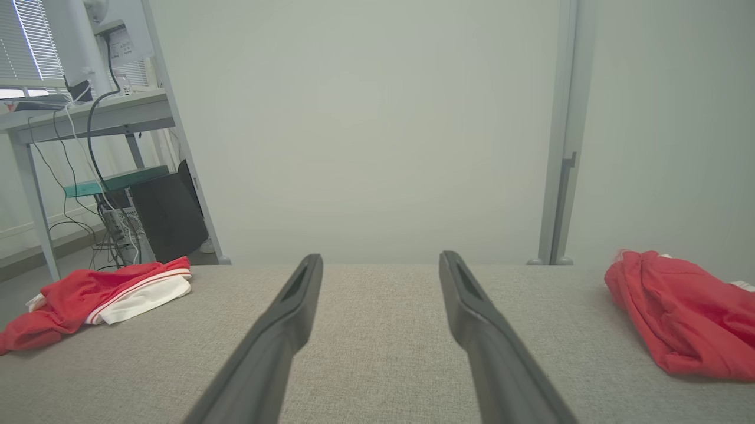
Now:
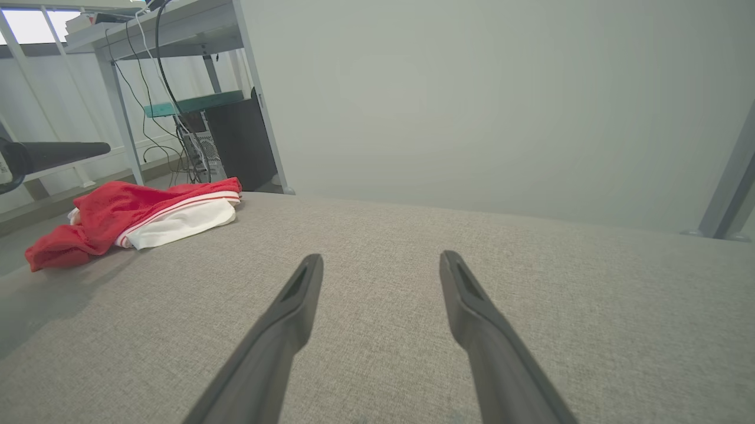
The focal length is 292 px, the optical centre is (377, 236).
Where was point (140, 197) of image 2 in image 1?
[101, 281]
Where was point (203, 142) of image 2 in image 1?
[127, 218]
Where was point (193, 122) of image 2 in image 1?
[118, 199]
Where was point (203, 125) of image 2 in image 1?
[127, 201]
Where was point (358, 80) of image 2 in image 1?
[284, 167]
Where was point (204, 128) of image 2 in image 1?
[128, 204]
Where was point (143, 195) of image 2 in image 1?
[103, 279]
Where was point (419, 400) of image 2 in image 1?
[335, 376]
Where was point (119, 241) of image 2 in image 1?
[89, 320]
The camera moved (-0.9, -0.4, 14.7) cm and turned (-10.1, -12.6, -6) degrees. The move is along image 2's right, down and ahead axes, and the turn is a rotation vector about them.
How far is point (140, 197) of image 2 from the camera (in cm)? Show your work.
Same point in image 1: (101, 281)
Lens distortion: too large to triangulate
Depth ≈ 38.2 cm
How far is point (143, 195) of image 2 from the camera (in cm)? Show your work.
Same point in image 1: (103, 279)
Lens distortion: too large to triangulate
Depth ≈ 38.5 cm
